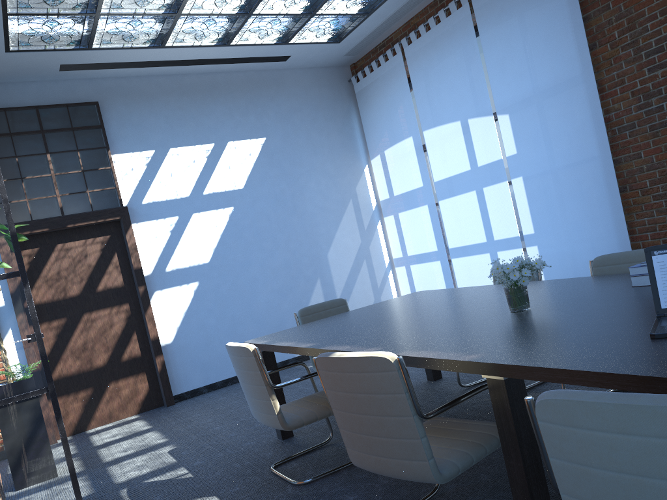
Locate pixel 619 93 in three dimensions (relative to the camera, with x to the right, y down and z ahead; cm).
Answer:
(253, -159, 511)

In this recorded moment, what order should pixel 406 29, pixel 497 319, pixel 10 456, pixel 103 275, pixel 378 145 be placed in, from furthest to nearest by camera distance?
pixel 378 145
pixel 406 29
pixel 103 275
pixel 10 456
pixel 497 319

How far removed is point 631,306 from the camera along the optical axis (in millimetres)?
2553

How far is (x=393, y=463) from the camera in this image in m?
2.37

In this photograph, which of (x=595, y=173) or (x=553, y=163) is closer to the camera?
(x=595, y=173)

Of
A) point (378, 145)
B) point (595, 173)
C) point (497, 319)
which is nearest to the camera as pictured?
point (497, 319)

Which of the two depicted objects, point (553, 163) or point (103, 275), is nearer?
point (553, 163)

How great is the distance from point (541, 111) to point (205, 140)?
4089 millimetres

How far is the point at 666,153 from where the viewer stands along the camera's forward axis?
4870 millimetres

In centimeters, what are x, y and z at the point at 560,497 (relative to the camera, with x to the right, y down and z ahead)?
(105, 104, 267)

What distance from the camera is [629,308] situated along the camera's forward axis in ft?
8.32

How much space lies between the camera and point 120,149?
6935mm

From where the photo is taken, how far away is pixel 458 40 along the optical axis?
6.50 metres

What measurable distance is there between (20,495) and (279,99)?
5.80 m

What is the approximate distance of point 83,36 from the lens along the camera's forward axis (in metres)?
5.78

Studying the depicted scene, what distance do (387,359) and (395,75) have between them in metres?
6.16

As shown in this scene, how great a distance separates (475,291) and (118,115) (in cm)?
492

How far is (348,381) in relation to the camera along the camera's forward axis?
7.89 ft

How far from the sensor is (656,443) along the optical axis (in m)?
1.13

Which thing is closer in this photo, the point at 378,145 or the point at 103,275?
the point at 103,275

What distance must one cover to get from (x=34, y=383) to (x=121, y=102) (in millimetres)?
4132

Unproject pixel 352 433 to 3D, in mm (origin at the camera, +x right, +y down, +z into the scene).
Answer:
(81, 705, 2527)

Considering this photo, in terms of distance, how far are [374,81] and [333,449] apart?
559cm
